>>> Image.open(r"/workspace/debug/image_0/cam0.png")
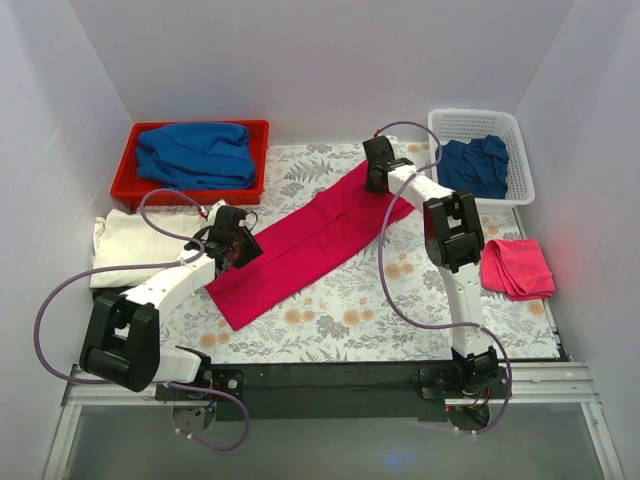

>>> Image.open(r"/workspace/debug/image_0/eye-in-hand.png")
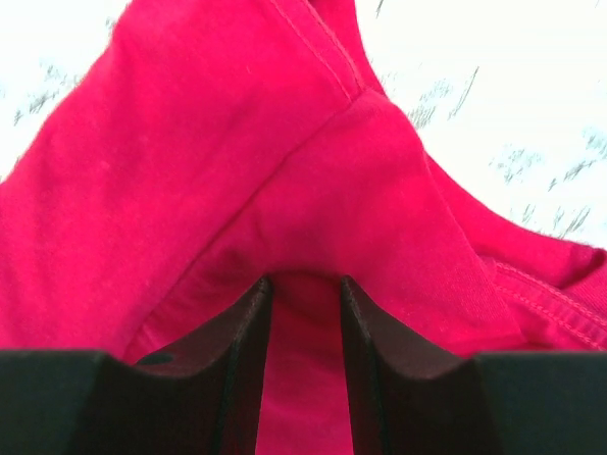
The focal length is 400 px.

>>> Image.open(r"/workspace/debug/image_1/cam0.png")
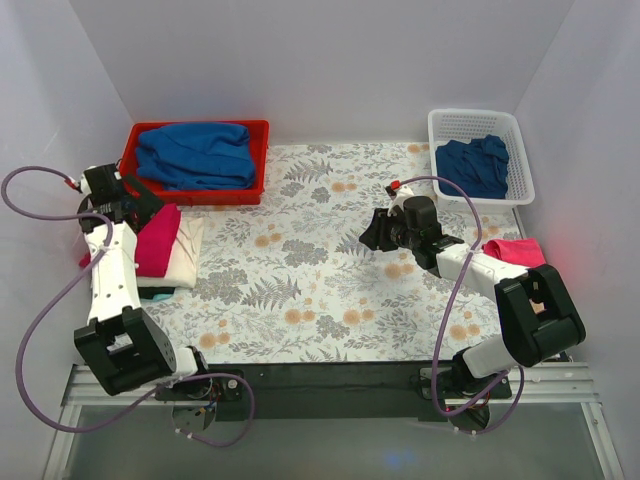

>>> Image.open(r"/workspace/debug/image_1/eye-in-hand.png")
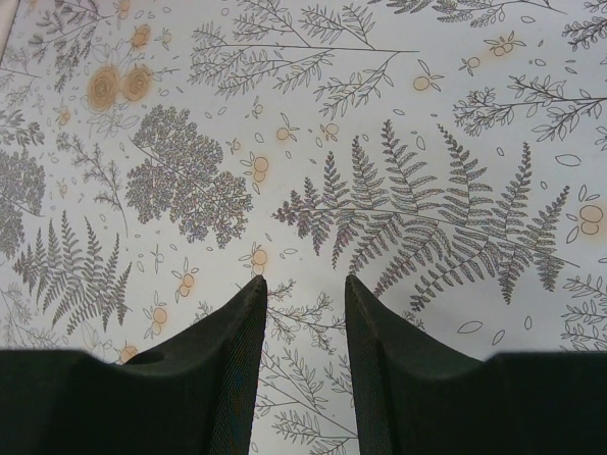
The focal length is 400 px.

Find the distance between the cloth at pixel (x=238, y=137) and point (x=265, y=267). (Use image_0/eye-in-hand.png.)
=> 1.9 in or so.
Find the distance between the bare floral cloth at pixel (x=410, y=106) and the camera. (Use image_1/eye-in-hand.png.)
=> The bare floral cloth at pixel (x=410, y=106) sits about 8.7 in away.
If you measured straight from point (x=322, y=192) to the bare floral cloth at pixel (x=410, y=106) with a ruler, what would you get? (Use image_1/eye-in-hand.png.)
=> Looks like 2.7 in.
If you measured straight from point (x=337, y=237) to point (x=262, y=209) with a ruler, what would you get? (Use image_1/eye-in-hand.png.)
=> ~2.1 in
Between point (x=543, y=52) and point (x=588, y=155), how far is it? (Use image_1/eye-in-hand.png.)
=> Close to 2.2 in.
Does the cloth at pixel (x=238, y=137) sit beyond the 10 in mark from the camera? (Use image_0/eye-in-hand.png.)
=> no
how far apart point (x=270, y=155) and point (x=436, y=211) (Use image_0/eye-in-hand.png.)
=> It's about 2.4 in.
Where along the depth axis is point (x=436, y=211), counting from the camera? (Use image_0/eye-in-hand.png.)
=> 5.4 in or so.
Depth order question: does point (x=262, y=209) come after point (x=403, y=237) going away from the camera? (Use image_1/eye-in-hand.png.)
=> yes
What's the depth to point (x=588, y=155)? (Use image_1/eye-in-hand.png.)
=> 7.1 in, roughly.
